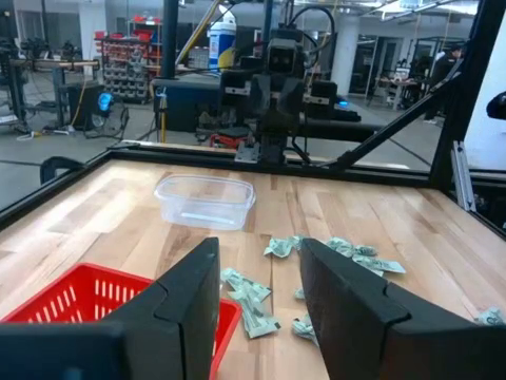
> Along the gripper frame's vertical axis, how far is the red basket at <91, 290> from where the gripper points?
down: 0.124 meters
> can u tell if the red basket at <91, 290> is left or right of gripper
left
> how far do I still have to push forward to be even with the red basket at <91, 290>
0.150 meters
